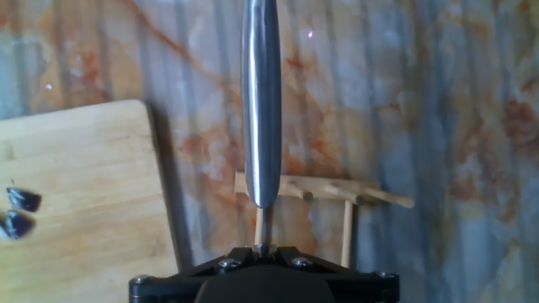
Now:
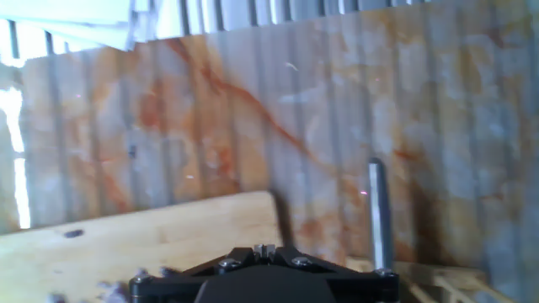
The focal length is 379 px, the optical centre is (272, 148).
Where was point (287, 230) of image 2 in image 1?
[166, 145]
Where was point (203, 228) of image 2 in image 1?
[62, 141]
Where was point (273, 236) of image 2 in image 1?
[146, 150]
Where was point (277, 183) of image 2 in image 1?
[154, 94]
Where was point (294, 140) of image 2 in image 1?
[174, 46]
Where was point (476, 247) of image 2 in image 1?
[372, 162]
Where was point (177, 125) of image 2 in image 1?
[33, 26]
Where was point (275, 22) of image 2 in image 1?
out of view
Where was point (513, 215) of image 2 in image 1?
[410, 127]
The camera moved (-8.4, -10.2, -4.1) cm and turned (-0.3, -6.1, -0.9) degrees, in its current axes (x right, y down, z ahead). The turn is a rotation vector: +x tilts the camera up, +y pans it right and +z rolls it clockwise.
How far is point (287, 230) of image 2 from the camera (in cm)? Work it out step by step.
Match in image 1: (166, 145)
Lens distortion: small
Corrected for the turn = (166, 145) rotated by (0.3, 6.1, 0.9) degrees = (208, 142)
Disparity in y = 142 - 230 = -88 px
Pixels from centre = 142 - 148 = -6 px
Depth = (focal length · move down - pixels from centre · move ahead) / disparity = (379 · (-10.2) - (-6) · (-4.1)) / (-88) = (-3865.8 - 24.6) / (-88) = -3890.4 / (-88) = 44.2 cm
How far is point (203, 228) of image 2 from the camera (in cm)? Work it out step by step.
Match in image 1: (62, 141)
Lens distortion: small
Corrected for the turn = (62, 141) rotated by (0.3, 6.1, 0.9) degrees = (112, 137)
Disparity in x = 112 - 203 = -91 px
Pixels from centre = 112 - 272 = -160 px
Depth = (focal length · move right - pixels from centre · move ahead) / disparity = (379 · (-8.4) - (-160) · (-4.1)) / (-91) = (-3183.6 - 656) / (-91) = -3839.6 / (-91) = 42.2 cm
